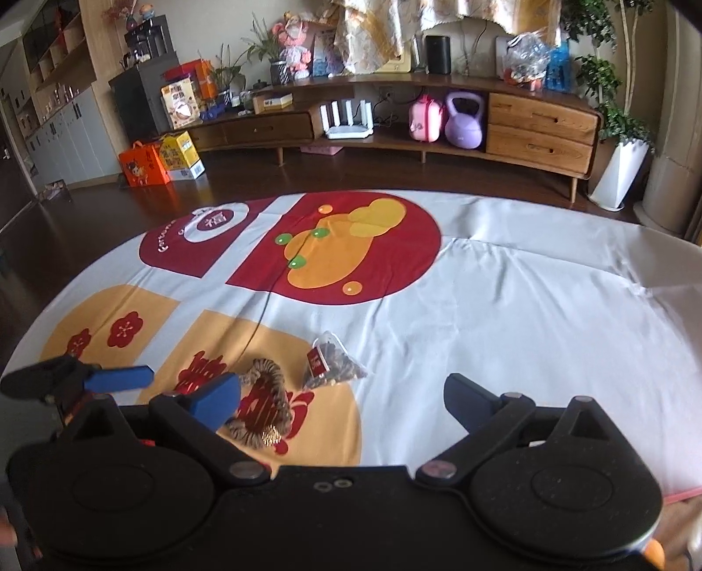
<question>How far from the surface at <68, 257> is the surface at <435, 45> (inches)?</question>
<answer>90.9 inches</answer>
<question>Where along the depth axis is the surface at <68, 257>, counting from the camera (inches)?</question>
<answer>57.4 inches</answer>
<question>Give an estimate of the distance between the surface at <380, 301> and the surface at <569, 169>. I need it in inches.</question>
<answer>52.1 inches</answer>
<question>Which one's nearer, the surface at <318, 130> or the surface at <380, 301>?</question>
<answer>the surface at <380, 301></answer>
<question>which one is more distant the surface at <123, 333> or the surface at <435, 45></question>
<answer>the surface at <435, 45></answer>
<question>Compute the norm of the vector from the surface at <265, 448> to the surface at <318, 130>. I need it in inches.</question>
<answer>61.1 inches</answer>
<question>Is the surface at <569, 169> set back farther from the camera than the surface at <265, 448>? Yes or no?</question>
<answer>yes</answer>
